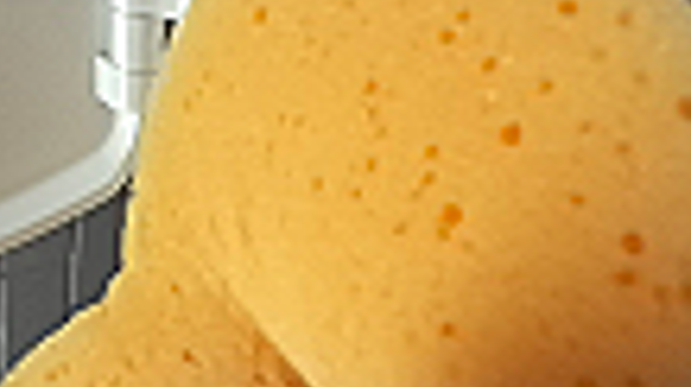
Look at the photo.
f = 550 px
* **the spot at (x=28, y=218) vs the spot at (x=3, y=301) nearer:** The spot at (x=28, y=218)
* **the spot at (x=66, y=104) depth estimate:** 21.8 cm
* **estimated depth of the spot at (x=47, y=168):** 22.5 cm
* **the spot at (x=98, y=225) / the spot at (x=28, y=91) distance:** 45.2 cm
